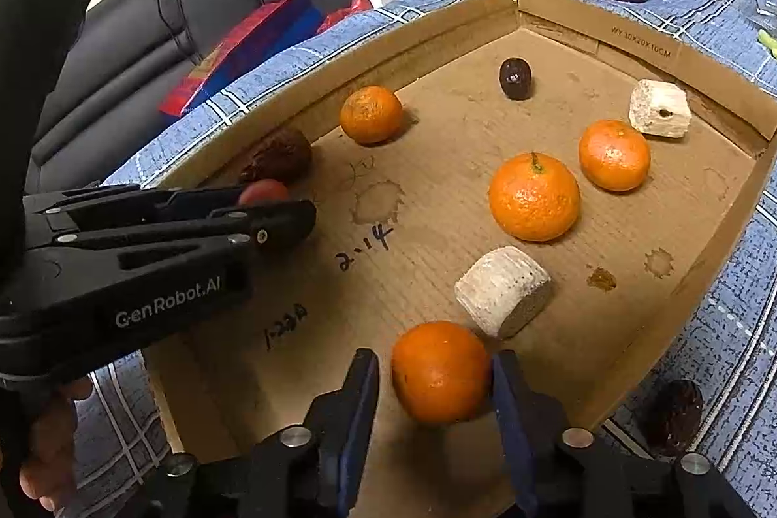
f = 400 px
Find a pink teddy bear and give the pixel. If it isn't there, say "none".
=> none
